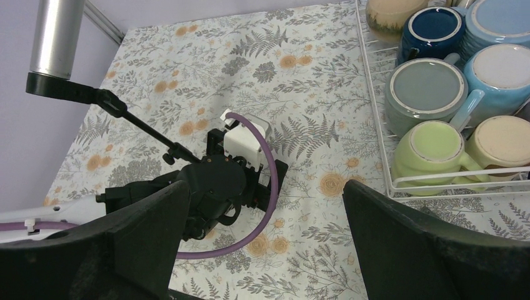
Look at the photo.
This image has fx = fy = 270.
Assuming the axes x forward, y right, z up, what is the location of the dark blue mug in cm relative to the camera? (40.2, 25.2, 19.0)
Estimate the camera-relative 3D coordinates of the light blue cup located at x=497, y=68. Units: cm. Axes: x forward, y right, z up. (34.5, 29.7, 10.9)
